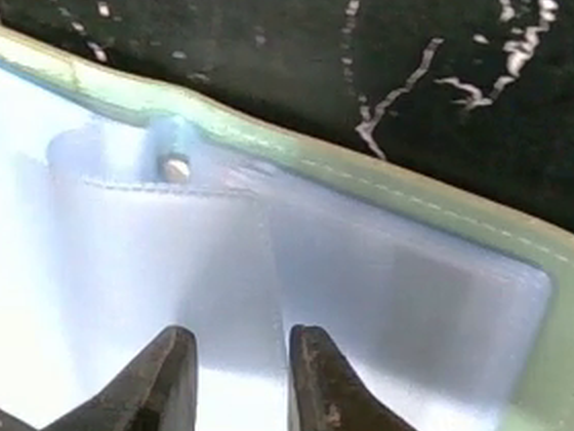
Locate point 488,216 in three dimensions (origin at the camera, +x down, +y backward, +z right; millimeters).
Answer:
(0, -139, 31)

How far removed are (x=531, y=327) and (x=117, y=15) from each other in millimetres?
87

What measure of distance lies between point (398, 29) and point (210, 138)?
0.040 m

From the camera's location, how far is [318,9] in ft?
0.447

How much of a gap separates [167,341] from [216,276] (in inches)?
1.31

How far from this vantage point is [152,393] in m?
0.113

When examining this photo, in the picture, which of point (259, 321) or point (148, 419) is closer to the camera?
point (148, 419)

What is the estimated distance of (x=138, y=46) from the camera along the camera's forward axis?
0.508 feet

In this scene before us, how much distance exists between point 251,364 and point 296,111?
0.181 ft

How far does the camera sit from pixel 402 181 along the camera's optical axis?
143mm

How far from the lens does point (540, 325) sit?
0.143 meters

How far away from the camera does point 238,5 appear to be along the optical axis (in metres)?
0.142

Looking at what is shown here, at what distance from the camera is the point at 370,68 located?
0.451 feet

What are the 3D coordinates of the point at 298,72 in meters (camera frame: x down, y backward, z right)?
(-0.023, -0.143, 0.002)

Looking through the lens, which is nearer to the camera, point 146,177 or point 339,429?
point 339,429

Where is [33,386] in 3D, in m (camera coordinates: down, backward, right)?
(0.042, -0.218, -0.063)

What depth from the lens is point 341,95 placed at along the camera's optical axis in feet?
0.465

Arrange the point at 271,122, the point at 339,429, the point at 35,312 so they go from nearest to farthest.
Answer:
the point at 339,429 → the point at 271,122 → the point at 35,312

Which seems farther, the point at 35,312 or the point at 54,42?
the point at 35,312

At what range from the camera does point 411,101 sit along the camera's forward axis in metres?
0.137

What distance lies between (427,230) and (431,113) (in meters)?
0.020

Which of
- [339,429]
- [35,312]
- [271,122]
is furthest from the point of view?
[35,312]
